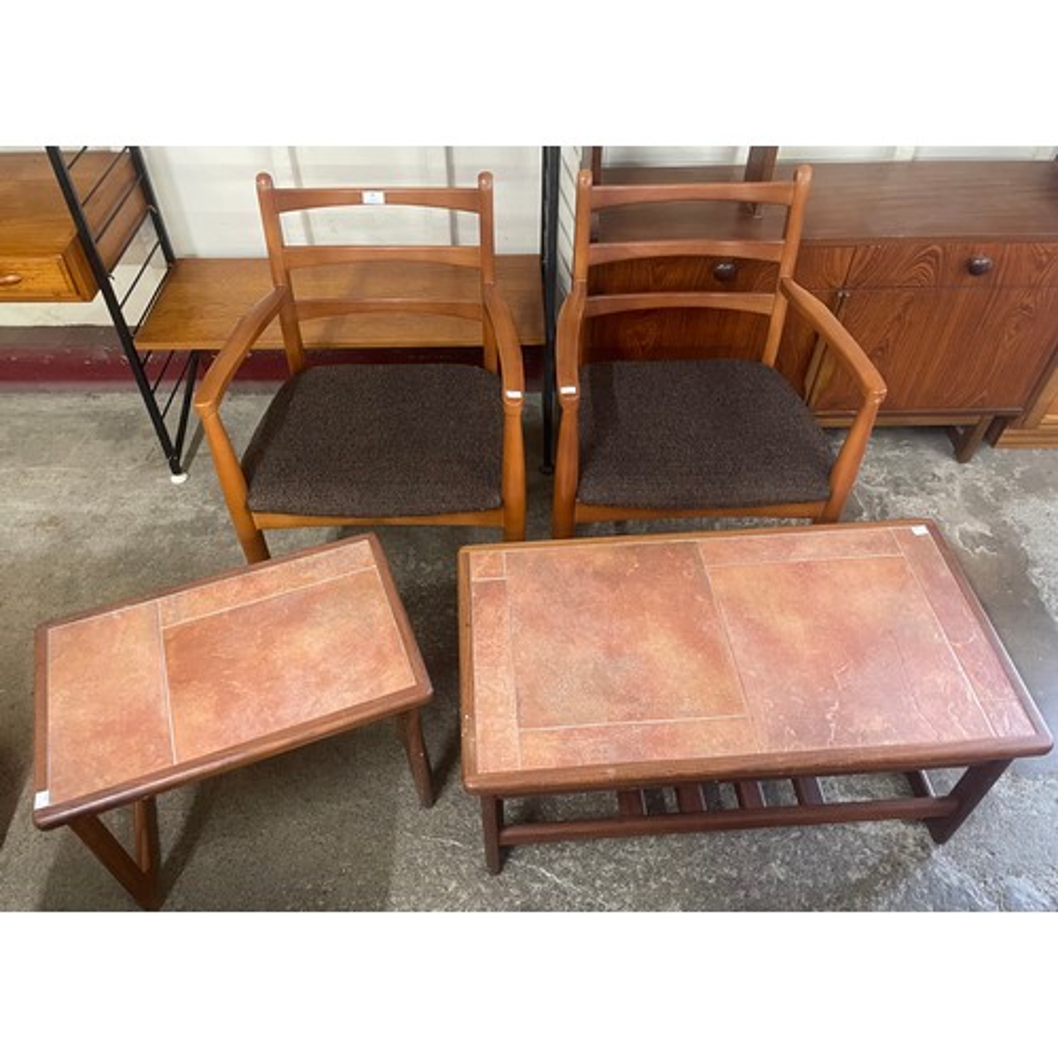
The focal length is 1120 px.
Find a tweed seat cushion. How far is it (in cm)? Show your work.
Location: (379, 443)
Opposite edges: (244, 455), (502, 428)
Size in pixels = sqrt((502 - 244)^2 + (455 - 428)^2) = 259 px
Physical size: about 48.5 cm
Depth = focal length * physical size / size in pixels = 1120 * 48.5 / 259 = 209.7 cm
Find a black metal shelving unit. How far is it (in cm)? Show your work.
Location: (147, 367)
Opposite edges: (83, 151), (185, 477)
Size in pixels = sqrt((185 - 83)^2 + (477 - 151)^2) = 342 px
Physical size: about 86.2 cm
Depth = focal length * physical size / size in pixels = 1120 * 86.2 / 342 = 282.3 cm
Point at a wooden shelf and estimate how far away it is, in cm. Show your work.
Location: (246, 280)
Opposite edges: (153, 309), (542, 301)
Size in pixels = sqrt((542 - 153)^2 + (309 - 301)^2) = 389 px
Physical size: about 88.9 cm
Depth = focal length * physical size / size in pixels = 1120 * 88.9 / 389 = 256.0 cm
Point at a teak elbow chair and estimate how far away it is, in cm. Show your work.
Location: (377, 407)
Opposite edges: (352, 521), (411, 191)
Size in pixels = sqrt((411 - 352)^2 + (521 - 191)^2) = 335 px
Physical size: about 62.7 cm
Depth = focal length * physical size / size in pixels = 1120 * 62.7 / 335 = 209.6 cm
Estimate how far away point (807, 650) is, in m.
1.780
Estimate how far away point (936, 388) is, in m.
2.534
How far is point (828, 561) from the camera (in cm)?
189.7
